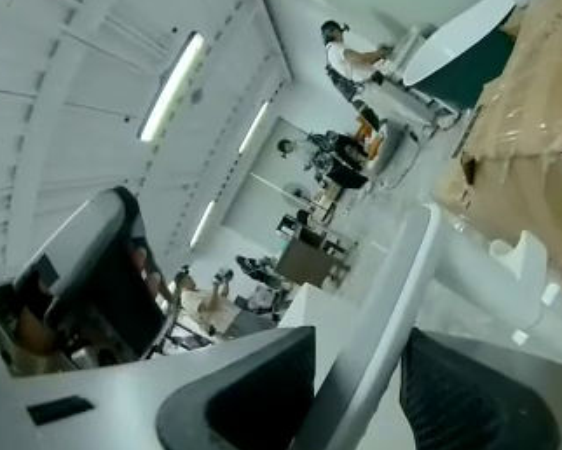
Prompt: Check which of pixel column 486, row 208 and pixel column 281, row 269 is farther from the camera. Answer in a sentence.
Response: When pixel column 486, row 208 and pixel column 281, row 269 are compared by camera distance, the farther is pixel column 281, row 269.

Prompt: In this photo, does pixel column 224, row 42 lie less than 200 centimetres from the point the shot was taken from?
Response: No

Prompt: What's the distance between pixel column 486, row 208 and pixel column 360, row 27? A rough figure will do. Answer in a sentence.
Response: Pixel column 360, row 27 lies at a distance from pixel column 486, row 208 of about 311 centimetres.

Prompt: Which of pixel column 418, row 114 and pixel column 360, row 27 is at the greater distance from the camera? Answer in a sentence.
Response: Of pixel column 418, row 114 and pixel column 360, row 27, the camera is farther from pixel column 360, row 27.

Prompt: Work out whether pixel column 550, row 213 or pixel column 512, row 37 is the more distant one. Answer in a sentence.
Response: Of the pair pixel column 550, row 213 and pixel column 512, row 37, the one farther out is pixel column 512, row 37.

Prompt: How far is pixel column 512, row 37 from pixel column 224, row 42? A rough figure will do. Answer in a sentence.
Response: The segment joining pixel column 512, row 37 and pixel column 224, row 42 has a length of 326 centimetres.

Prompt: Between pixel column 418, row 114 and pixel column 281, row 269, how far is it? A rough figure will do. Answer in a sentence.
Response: Measured in 3D, the distance from pixel column 281, row 269 to pixel column 418, row 114 is 209 centimetres.

